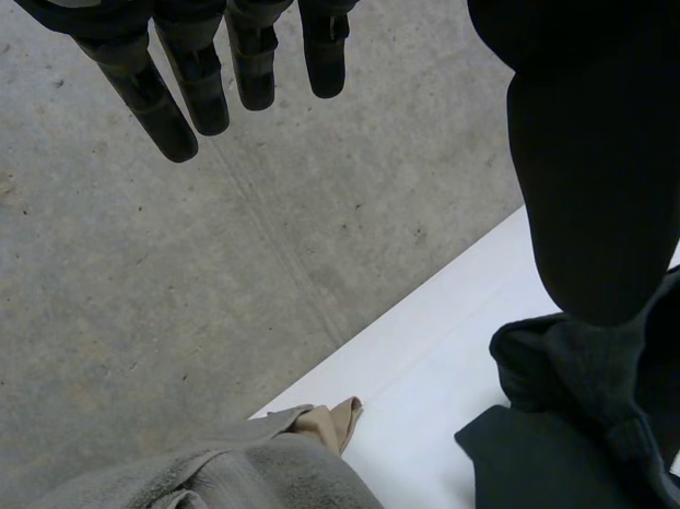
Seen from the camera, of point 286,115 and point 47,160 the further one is point 286,115.
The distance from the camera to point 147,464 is 331 millimetres.
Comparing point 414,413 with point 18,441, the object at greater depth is point 18,441.
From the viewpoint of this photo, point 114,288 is 533 millimetres away.
